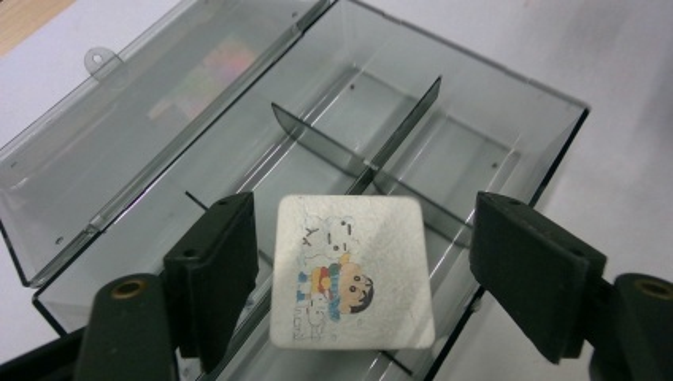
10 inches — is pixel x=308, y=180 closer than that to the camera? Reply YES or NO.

YES

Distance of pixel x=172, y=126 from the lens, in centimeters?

20.5 centimeters

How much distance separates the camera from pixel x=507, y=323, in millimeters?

149 millimeters

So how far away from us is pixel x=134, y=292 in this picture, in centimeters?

6.2 centimeters

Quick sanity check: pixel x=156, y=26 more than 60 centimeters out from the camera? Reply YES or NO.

NO

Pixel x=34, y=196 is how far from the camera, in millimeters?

191 millimeters

